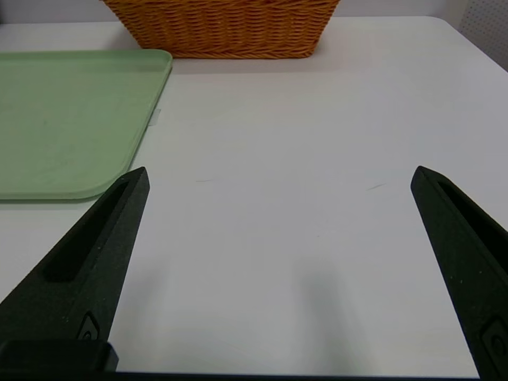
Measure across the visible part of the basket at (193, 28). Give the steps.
True size ≈ 23.6 cm
Opposite edges: (127, 29), (323, 29)
Size in pixels = 323 − 127 = 196 px
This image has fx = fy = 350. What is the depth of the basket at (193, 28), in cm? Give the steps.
Distance = focal length × true size ÷ size in pixels = 350 × 23.6 ÷ 196 = 42.1 cm
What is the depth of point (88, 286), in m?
0.078
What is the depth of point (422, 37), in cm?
49.8
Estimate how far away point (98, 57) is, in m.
0.448
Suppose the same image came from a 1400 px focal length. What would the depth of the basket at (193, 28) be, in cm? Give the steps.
Distance = focal length × true size ÷ size in pixels = 1400 × 23.6 ÷ 196 = 168.6 cm
